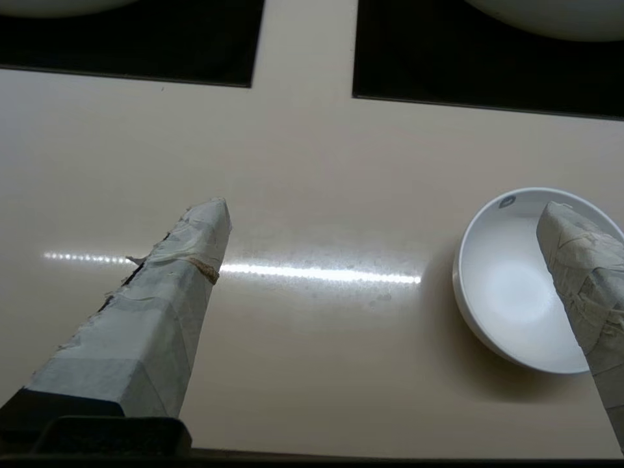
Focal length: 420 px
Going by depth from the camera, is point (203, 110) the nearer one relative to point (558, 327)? nope
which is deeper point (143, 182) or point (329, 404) point (143, 182)
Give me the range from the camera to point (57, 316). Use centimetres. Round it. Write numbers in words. thirty-one centimetres
